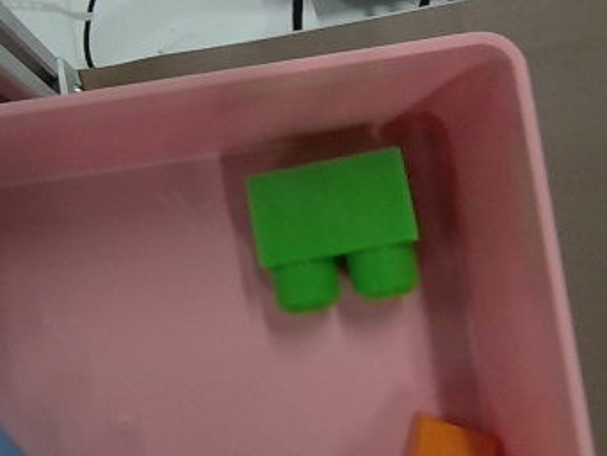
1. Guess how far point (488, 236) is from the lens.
Approximately 32.0 cm.
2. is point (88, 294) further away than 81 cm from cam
nope
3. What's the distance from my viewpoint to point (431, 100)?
It's roughly 32.7 cm from the lens.
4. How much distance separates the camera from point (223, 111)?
Depth: 30.0 cm.
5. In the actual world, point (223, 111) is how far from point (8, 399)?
About 16.3 cm apart.
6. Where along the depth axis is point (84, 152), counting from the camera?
Its depth is about 33.0 cm.
